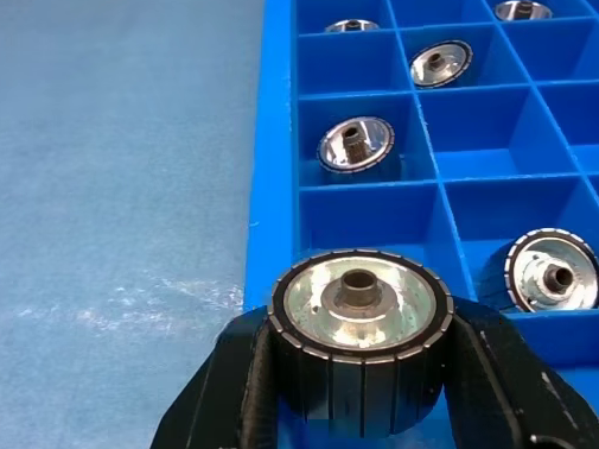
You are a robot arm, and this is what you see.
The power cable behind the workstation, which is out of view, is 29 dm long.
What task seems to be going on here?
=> A gripper seems to be picking up or placing a round metal-faced part at a divided tray.
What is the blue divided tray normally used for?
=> It is normally used for storing parts and keeping them separated in compartments.
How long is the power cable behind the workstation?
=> The power cable is 29 dm long.
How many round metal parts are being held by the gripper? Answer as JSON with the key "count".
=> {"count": 1}
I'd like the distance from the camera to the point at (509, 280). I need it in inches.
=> approximately 5.8 inches
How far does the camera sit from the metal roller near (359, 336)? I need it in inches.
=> approximately 3.4 inches
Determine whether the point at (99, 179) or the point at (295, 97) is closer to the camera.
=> the point at (295, 97)
